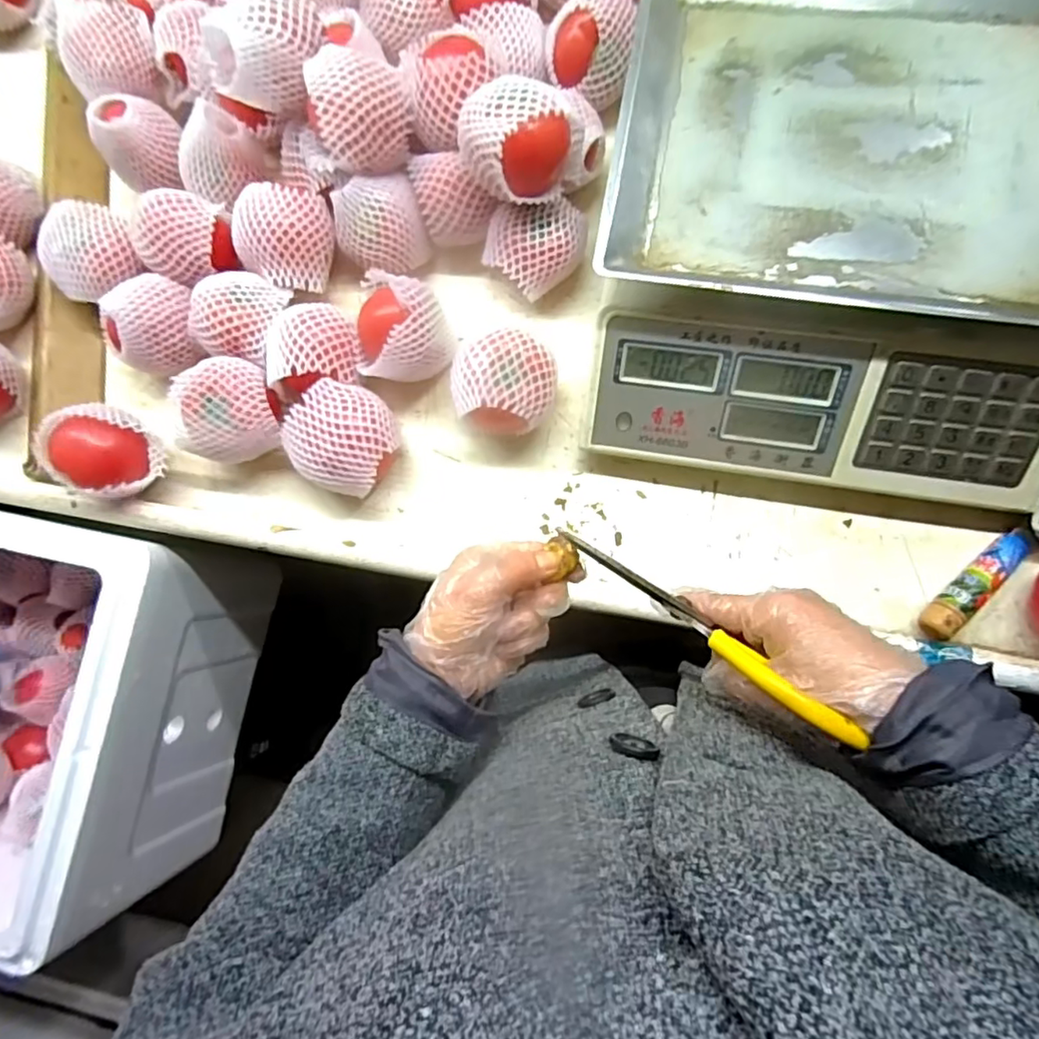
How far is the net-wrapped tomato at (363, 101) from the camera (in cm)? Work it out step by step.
Edges: (351, 48), (351, 175)
Physical span ≈ 10.2 cm
Apparent span = 175 - 48 = 127 px
Focal length ≈ 590 px
Depth = focal length · physical span / apparent span = 590 · 10.2 / 127 = 47.4 cm
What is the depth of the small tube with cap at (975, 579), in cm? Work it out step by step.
Edges: (925, 635), (1028, 532)
Physical span ≈ 11.0 cm
Apparent span = √((1028 - 925)² + (635 - 532)²) = 146 px
Depth = focal length · physical span / apparent span = 590 · 11.0 / 146 = 44.5 cm
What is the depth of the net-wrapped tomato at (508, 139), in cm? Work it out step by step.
Edges: (515, 75), (515, 205)
Physical span ≈ 9.9 cm
Apparent span = 205 - 75 = 130 px
Depth = focal length · physical span / apparent span = 590 · 9.9 / 130 = 44.9 cm
